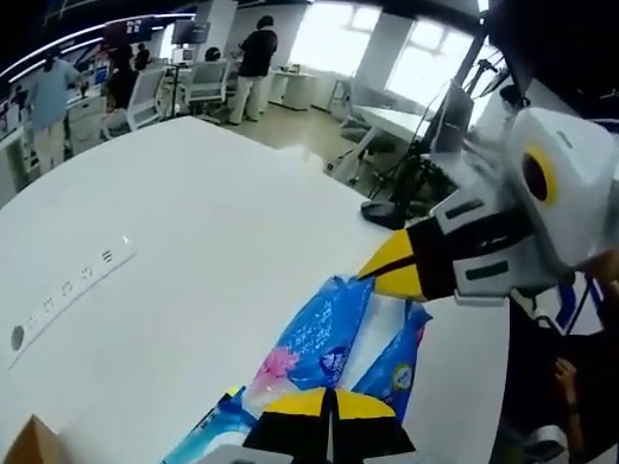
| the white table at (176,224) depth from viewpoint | 36.2 cm |
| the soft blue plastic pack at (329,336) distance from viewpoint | 13.3 cm |
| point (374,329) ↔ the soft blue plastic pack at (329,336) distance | 3.3 cm |
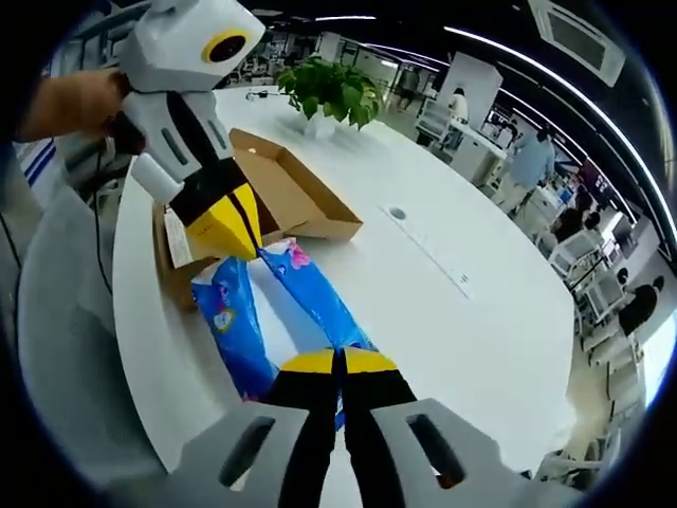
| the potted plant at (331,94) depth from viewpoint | 56.2 cm |
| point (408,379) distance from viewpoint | 26.1 cm |
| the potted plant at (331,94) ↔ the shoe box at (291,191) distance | 39.8 cm |
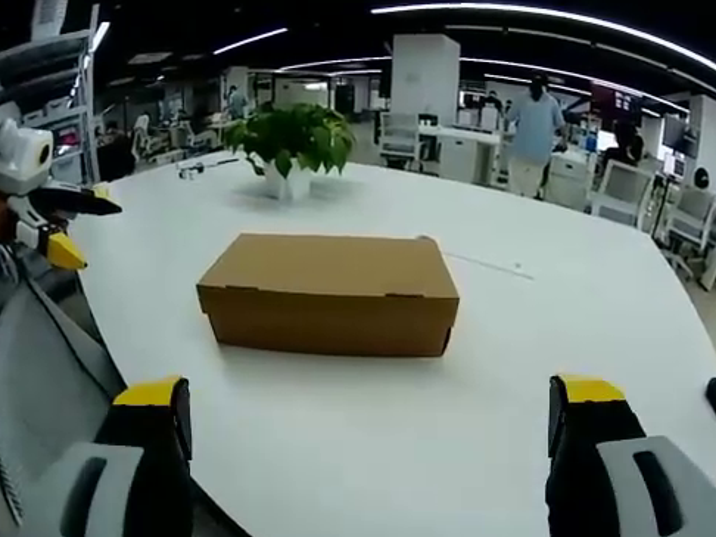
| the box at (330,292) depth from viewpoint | 32.3 cm |
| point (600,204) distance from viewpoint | 179.8 cm |
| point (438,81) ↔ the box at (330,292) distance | 594.6 cm |
